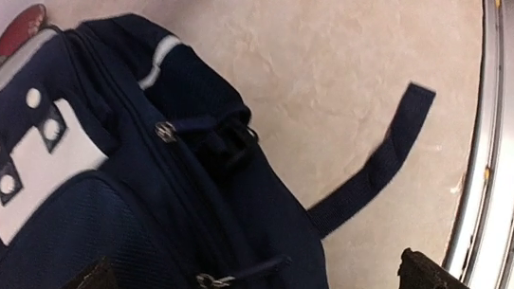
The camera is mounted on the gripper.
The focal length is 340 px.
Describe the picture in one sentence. A dark navy bag with zippers and a strap sticking out lies on a beige, marbled surface, near a shiny metal rail at the right.
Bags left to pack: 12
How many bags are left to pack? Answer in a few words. 12 bags
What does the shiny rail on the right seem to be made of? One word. Metal
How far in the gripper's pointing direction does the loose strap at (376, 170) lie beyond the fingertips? 12.6 centimetres
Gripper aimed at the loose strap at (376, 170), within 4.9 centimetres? nope
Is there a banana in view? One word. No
